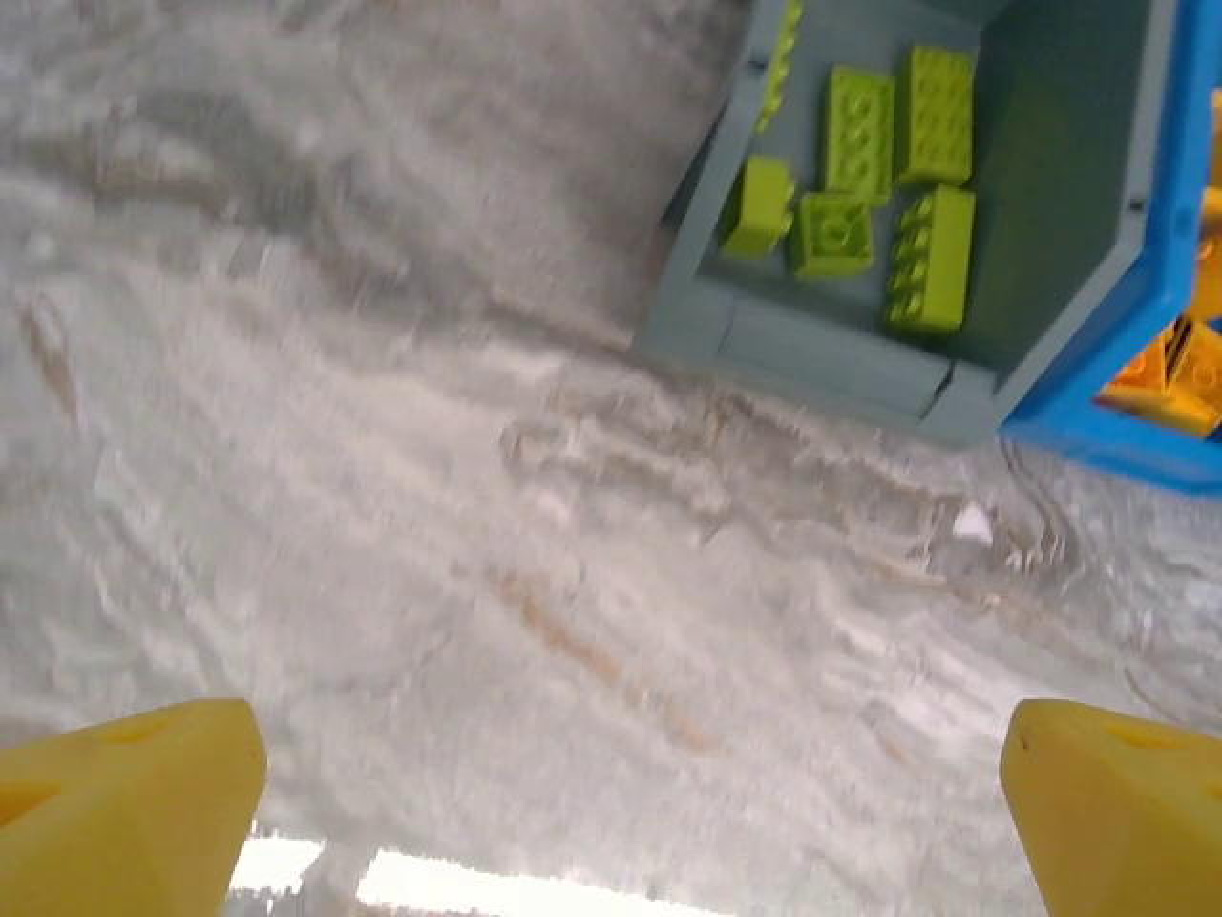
What's the z-distance of the lime brick @ (757, 218) from the camera? Answer: Depth: 320mm.
How wide is the lime green lego @ (930, 258), for grasping purposes? Answer: 33mm wide.
length the lime green lego @ (930, 258) please Answer: Best guess, 67mm.
